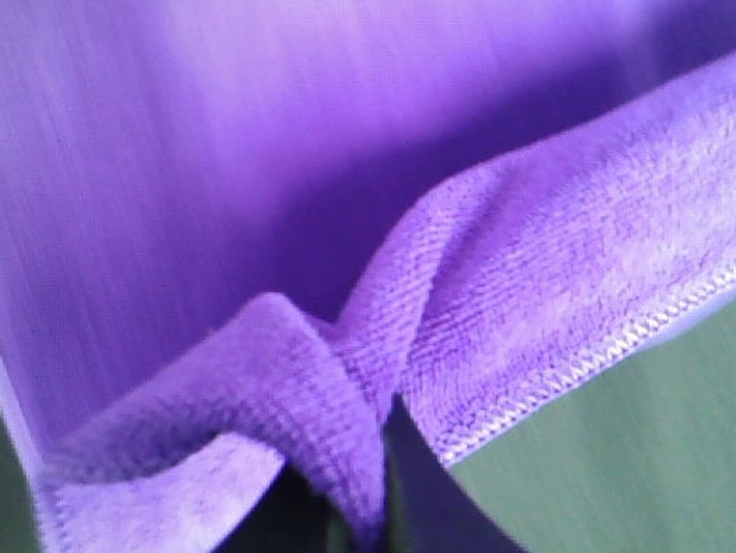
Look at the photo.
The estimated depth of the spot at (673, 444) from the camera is 19.2 cm.
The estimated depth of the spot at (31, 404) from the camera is 11.9 cm.
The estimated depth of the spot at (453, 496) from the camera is 8.6 cm.
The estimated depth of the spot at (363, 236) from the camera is 14.1 cm.
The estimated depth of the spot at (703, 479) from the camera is 20.0 cm.
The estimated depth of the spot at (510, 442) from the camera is 16.7 cm.
